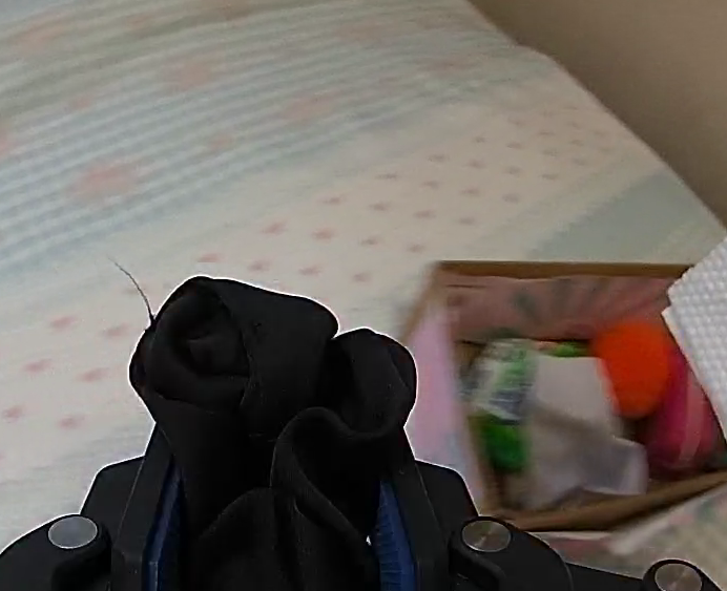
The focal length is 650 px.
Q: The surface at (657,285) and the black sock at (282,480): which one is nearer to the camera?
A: It's the black sock at (282,480).
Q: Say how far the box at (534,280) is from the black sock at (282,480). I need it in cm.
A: I'd say 36.4 cm.
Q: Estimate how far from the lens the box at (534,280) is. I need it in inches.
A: Maybe 17.0 in.
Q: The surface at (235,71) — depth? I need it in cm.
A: Estimated at 60.5 cm.
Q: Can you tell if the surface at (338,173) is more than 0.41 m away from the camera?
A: yes
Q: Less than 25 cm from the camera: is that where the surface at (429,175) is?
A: no
